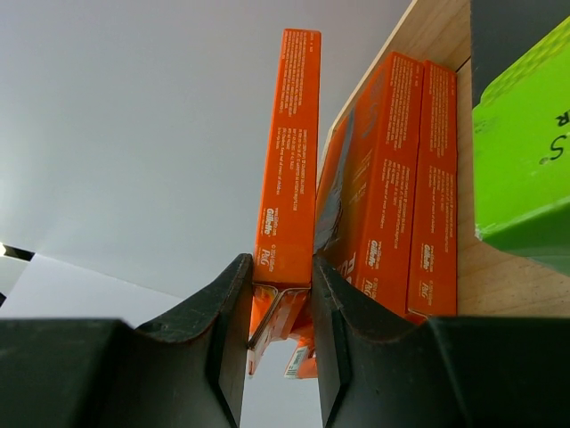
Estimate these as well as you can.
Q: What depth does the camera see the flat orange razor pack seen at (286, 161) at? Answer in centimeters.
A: 15.7
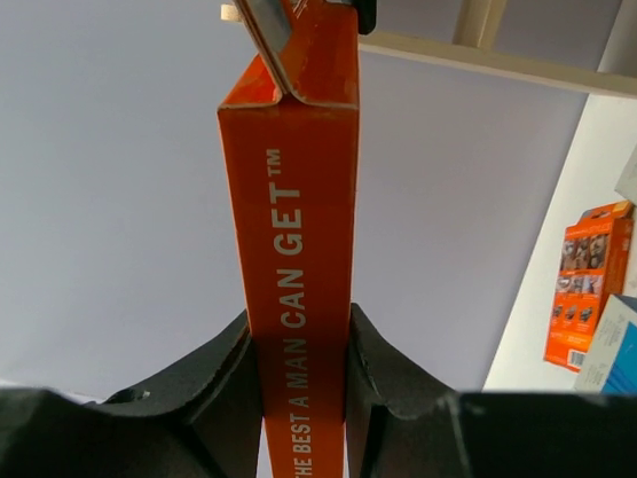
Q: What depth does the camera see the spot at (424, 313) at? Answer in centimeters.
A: 77.6
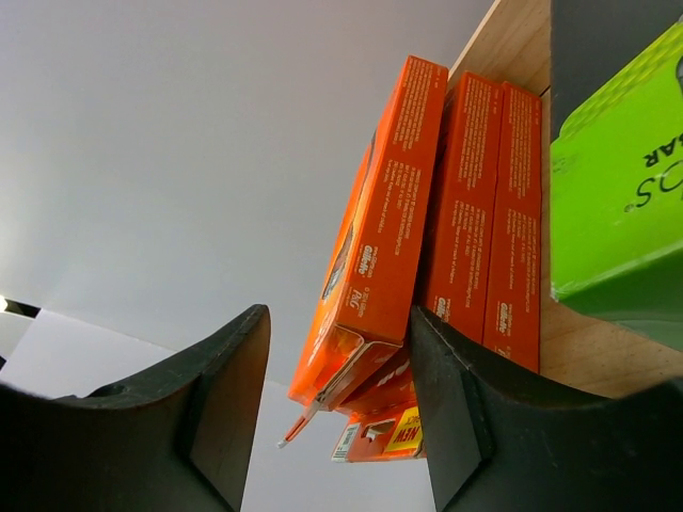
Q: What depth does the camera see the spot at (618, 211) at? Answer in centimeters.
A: 7.8
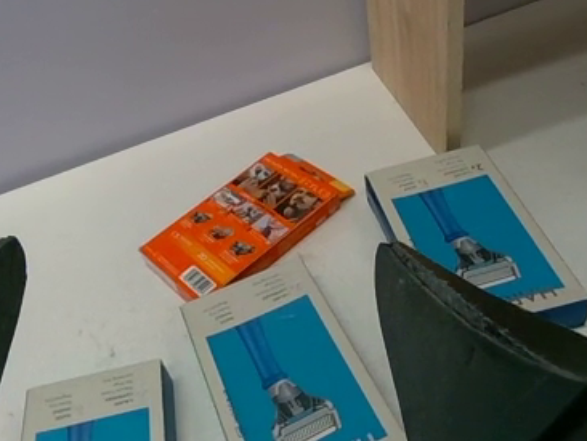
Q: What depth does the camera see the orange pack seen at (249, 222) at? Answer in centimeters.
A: 59.6
